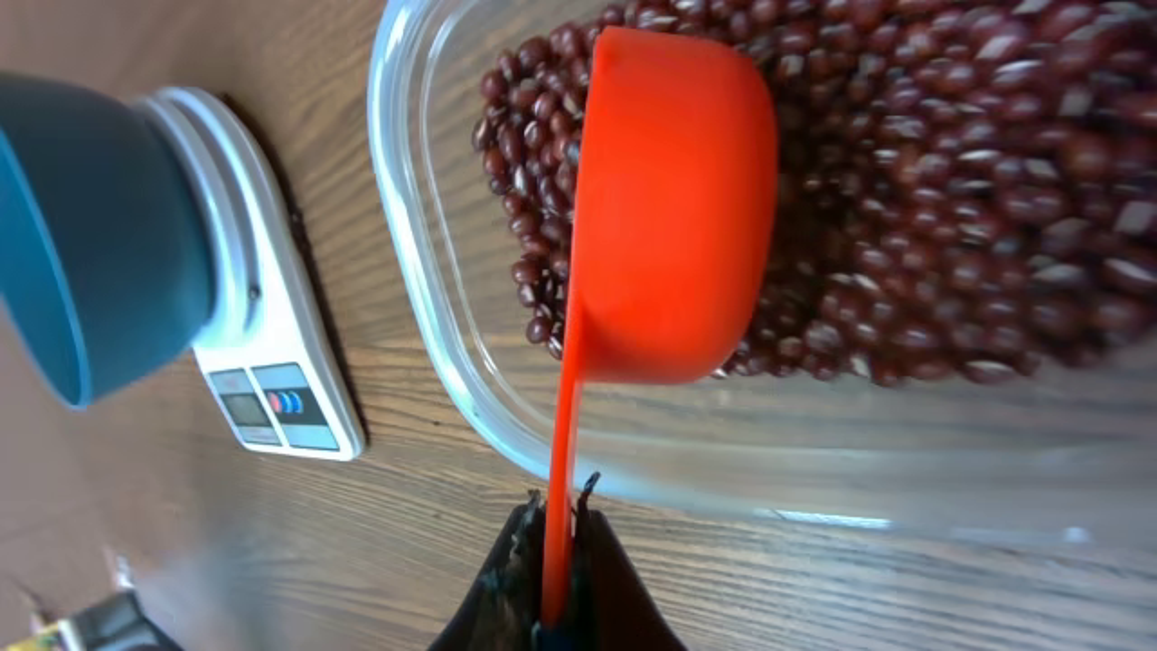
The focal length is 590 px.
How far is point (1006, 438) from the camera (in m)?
0.139
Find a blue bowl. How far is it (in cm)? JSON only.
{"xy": [105, 268], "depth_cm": 24.3}
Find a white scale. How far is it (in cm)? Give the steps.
Position in the image: (263, 351)
Edges: (174, 89), (301, 457)
Size in the image = √((301 − 174)² + (457 − 89)²) = 389 px
True size ≈ 21.3 cm
Distance = focal length × true size ÷ size in the image = 590 × 21.3 ÷ 389 = 32.3 cm
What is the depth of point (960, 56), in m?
0.105
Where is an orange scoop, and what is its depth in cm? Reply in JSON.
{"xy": [677, 165], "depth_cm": 9.1}
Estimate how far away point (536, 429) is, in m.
0.240
